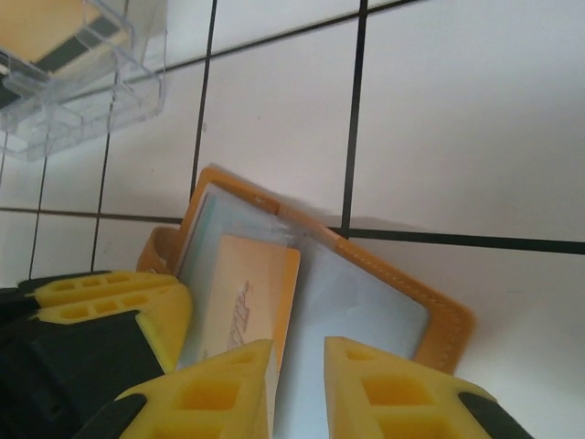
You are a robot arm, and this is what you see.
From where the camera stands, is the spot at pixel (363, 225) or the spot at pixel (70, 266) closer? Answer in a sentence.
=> It looks like the spot at pixel (363, 225) is nearer.
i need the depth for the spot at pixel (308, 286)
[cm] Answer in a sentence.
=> That's 16.3 cm.
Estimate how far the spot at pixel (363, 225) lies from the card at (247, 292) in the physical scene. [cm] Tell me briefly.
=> Straight line: 5.8 cm.
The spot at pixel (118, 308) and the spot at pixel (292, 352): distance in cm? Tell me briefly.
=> ~7.8 cm
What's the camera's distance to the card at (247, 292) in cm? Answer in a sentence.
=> I'd say 15.8 cm.
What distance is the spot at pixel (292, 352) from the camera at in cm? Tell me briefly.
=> 16.5 cm or so.
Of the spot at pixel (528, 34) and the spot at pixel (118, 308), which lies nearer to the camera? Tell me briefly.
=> Looks like the spot at pixel (528, 34).
